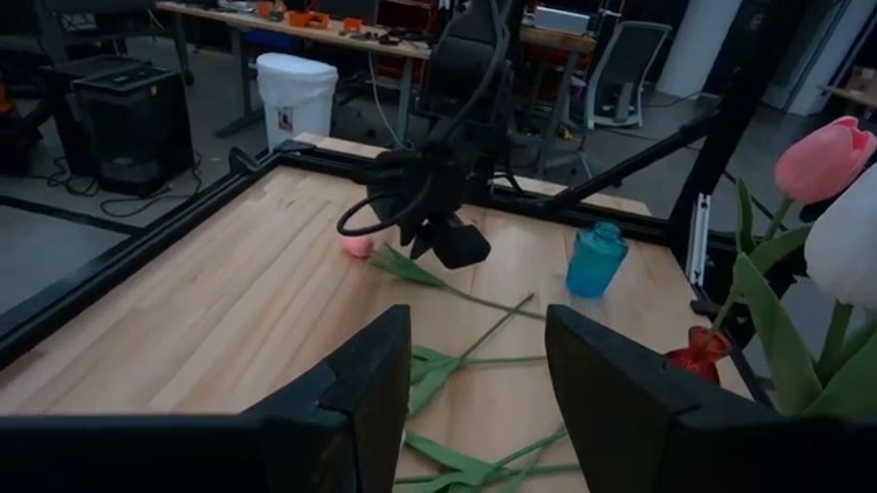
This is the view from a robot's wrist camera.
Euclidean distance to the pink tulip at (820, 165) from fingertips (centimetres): 25.2
